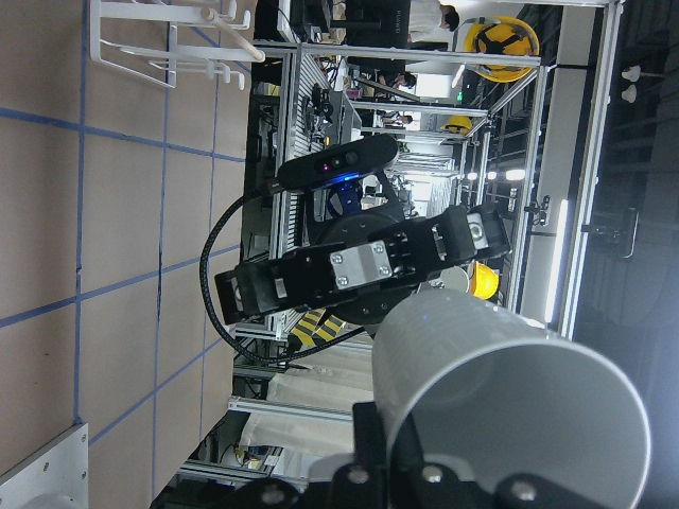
- the point at (272, 446) ↔ the point at (96, 478) distance (metres): 1.659
- sensor-to-point at (272, 446) distance (metres): 2.364
- the point at (448, 411)–the point at (482, 247) distance (metres): 0.086
- depth excess of the point at (96, 478) over the point at (40, 396) (metres): 0.152
- nearest pick (the point at (175, 206), the point at (482, 247)): point at (482, 247)
